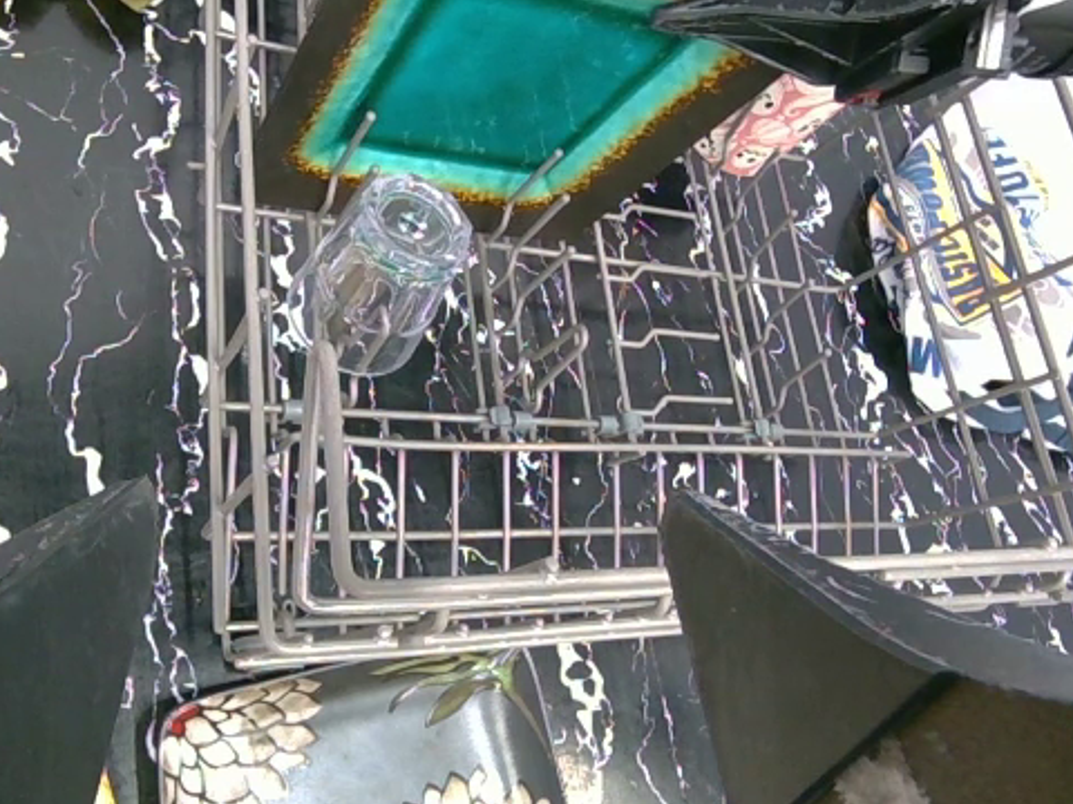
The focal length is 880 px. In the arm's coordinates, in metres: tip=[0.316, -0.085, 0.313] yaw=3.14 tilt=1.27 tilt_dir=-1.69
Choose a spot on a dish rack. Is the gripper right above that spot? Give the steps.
Dish rack: pixel (483, 517)
Spot straight below the gripper: (179, 659)
Error right in the picture ≈ 0.158 m
Error up in the picture ≈ 0.084 m
Picture right, in the arm's axes = (cos(yaw), sin(yaw)) = (cos(3.14), sin(3.14)) = (-1.000, 0.002)
Picture up, in the arm's axes = (-sin(yaw), cos(yaw)) = (-0.002, -1.000)
Move = error right × picture right + error up × picture up = 0.158 × (-1.000, 0.002) + 0.084 × (-0.002, -1.000) = (-0.158, -0.084) m
New position = tip + move = (0.316, -0.085) + (-0.158, -0.084) = (0.158, -0.169) m
Length of the move = √((-0.158)² + (-0.084)²) = 0.179 m
Lined up (within 0.02 m)? 0.179 ≥ 0.02, so no
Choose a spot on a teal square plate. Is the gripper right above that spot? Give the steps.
Teal square plate: pixel (483, 25)
Spot straight below the gripper: (179, 659)
Error right in the picture ≈ 0.068 m
Error up in the picture ≈ 0.233 m
Picture right, in the arm's axes = (cos(yaw), sin(yaw)) = (cos(3.14), sin(3.14)) = (-1.000, 0.002)
Picture up, in the arm's axes = (-sin(yaw), cos(yaw)) = (-0.002, -1.000)
Move = error right × picture right + error up × picture up = 0.068 × (-1.000, 0.002) + 0.233 × (-0.002, -1.000) = (-0.068, -0.233) m
New position = tip + move = (0.316, -0.085) + (-0.068, -0.233) = (0.248, -0.318) m
Length of the move = √((-0.068)² + (-0.233)²) = 0.243 m
Lined up (within 0.02 m)? 0.243 ≥ 0.02, so no
